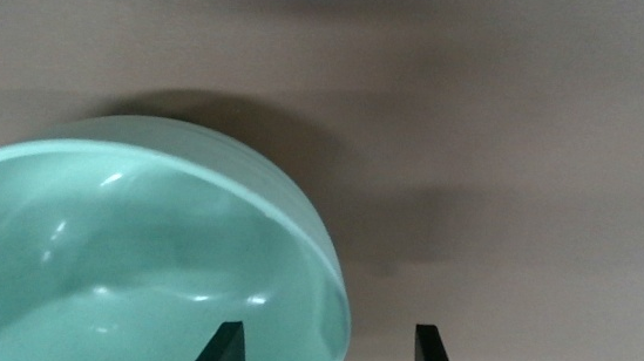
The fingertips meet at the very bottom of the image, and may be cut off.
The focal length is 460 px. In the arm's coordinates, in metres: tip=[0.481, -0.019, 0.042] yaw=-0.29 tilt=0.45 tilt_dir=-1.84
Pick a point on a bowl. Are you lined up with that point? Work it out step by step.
Bowl: at (139, 232)
Spot straight below the gripper: (332, 346)
Error right in the picture: about -0.077 m
Error up in the picture: about 0.026 m
Picture right, in the arm's axes = (cos(yaw), sin(yaw)) = (cos(-0.29), sin(-0.29)) = (0.958, -0.286)
Picture up, in the arm's axes = (-sin(yaw), cos(yaw)) = (0.286, 0.958)
Move = error right * picture right + error up * picture up = -0.077 * (0.958, -0.286) + 0.026 * (0.286, 0.958) = (-0.066, 0.047) m
New position = tip + move = (0.481, -0.019) + (-0.066, 0.047) = (0.415, 0.028) m
Distance to move = sqrt((-0.066)^2 + 0.047^2) = 0.081 m
Lined up (within 0.02 m)? 0.081 >= 0.02, so no
